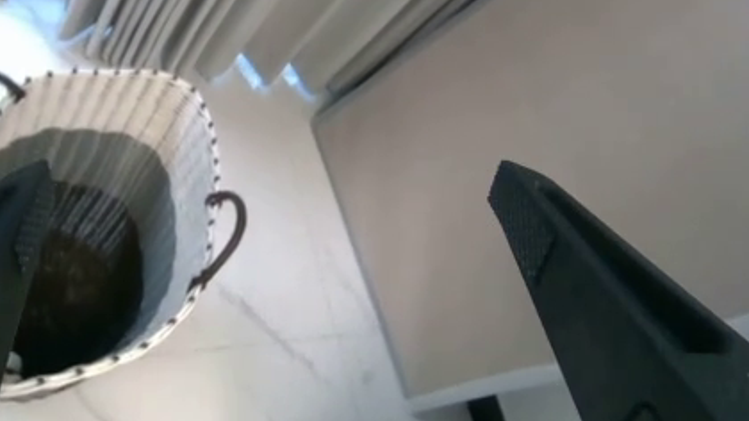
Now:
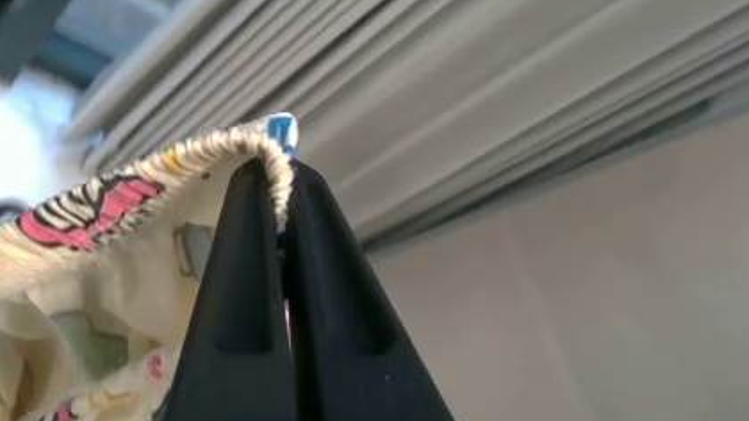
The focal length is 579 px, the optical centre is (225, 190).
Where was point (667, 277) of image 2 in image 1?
[633, 37]
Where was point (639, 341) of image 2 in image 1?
[609, 103]
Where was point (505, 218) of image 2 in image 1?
[484, 16]
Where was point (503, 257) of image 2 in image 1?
[485, 54]
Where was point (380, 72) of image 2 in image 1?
out of view
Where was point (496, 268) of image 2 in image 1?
[480, 66]
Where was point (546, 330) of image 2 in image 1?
[527, 113]
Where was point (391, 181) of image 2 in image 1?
[373, 5]
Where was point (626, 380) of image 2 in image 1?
[599, 141]
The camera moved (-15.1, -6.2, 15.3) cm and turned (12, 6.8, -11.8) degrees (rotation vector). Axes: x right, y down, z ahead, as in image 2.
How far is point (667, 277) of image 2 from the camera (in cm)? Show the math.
Same point in image 1: (633, 37)
Lens distortion: too large to triangulate
Depth: about 105.5 cm
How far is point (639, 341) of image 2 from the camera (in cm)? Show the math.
Same point in image 1: (609, 103)
Lens distortion: small
With the camera's turn undone = (609, 103) rotated by (-12, -6.8, 11.8) degrees = (515, 294)
Shift in x = 515 - 639 = -124 px
Pixels from centre = 515 - 225 = 290 px
Depth = (focal length * move right - pixels from centre * move ahead) / shift = (579 * (-15.1) - 290 * 15.3) / (-124) = (-8742.9 - 4437) / (-124) = -13179.9 / (-124) = 106.3 cm
